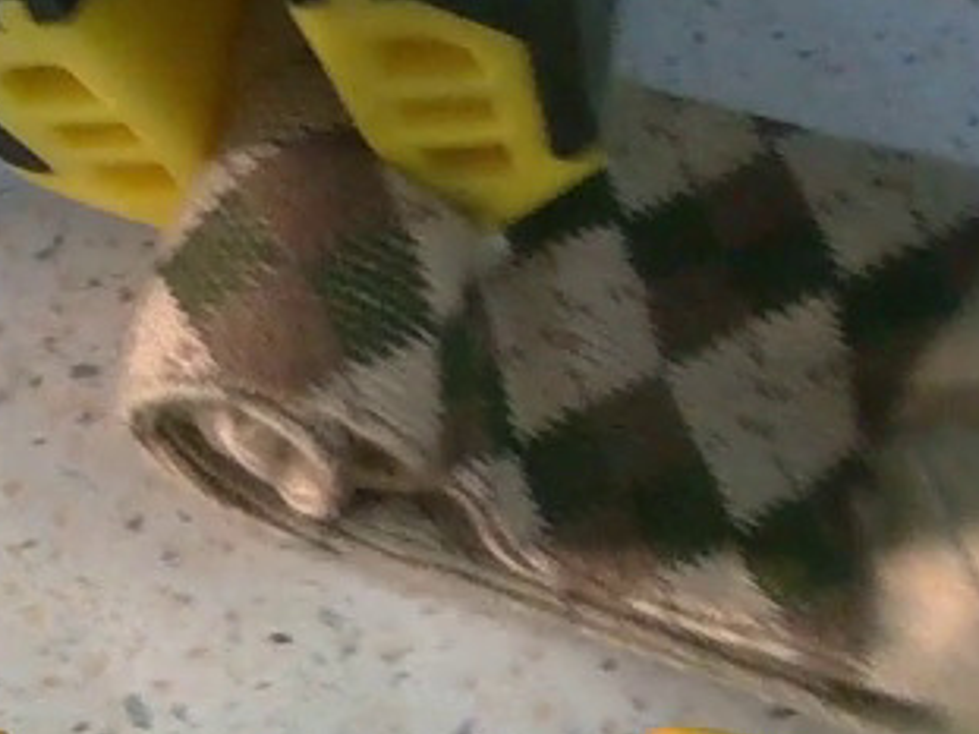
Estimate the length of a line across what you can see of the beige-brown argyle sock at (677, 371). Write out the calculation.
Real span ≈ 7.5 cm
Edge pixels: (611, 636), (742, 113)
Span in pixels = √((742 − 611)² + (636 − 113)²) = 539 px
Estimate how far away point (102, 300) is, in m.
0.18
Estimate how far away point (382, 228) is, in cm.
13.2
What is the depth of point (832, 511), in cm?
14.9
